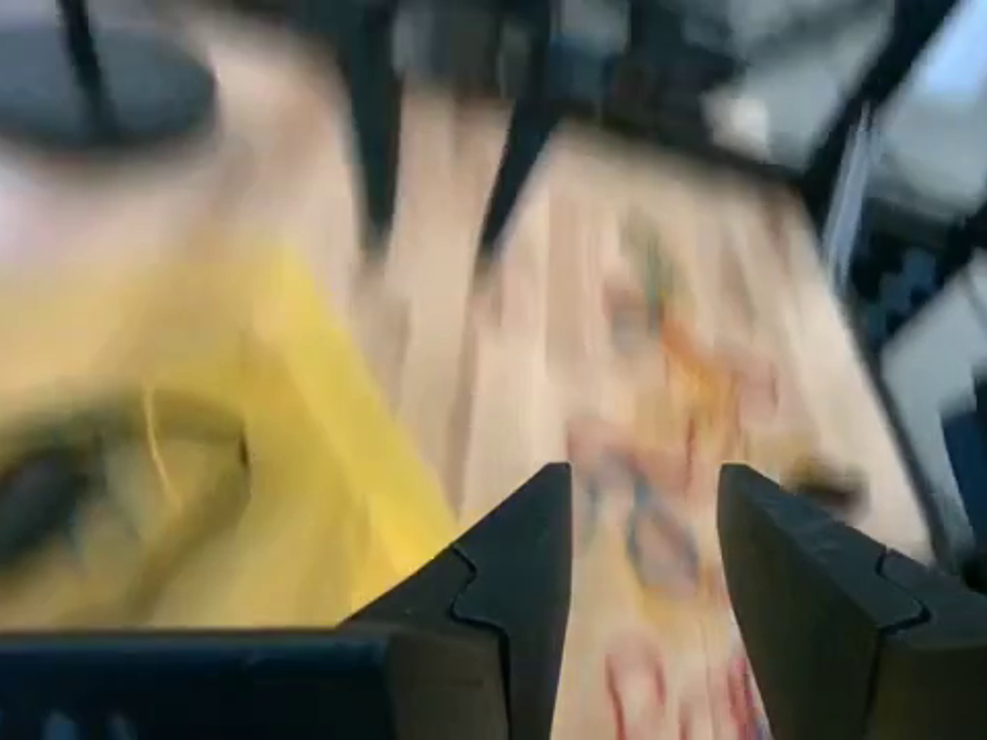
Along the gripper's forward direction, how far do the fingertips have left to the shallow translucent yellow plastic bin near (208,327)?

0.246 metres

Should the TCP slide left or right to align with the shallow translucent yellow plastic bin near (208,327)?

left

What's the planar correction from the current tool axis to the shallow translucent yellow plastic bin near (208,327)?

0.215 metres to the left and 0.041 metres down

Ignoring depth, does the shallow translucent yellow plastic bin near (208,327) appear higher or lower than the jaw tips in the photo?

higher

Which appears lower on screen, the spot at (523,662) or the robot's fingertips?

the spot at (523,662)

